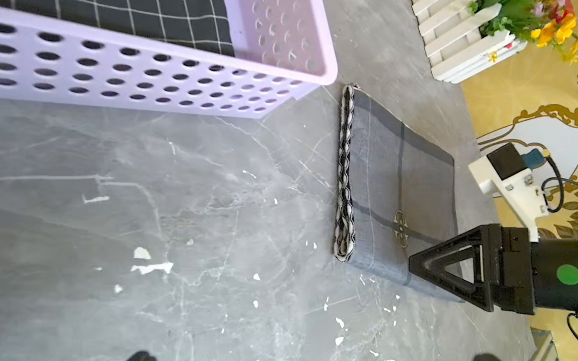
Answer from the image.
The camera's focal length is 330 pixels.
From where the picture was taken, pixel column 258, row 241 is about 0.256 metres away.
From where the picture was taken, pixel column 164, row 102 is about 0.217 metres away.
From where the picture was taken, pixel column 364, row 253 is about 0.314 metres away.
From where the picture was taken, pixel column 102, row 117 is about 0.211 metres away.
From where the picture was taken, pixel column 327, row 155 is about 0.331 metres away.
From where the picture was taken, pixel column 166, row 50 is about 0.156 metres away.
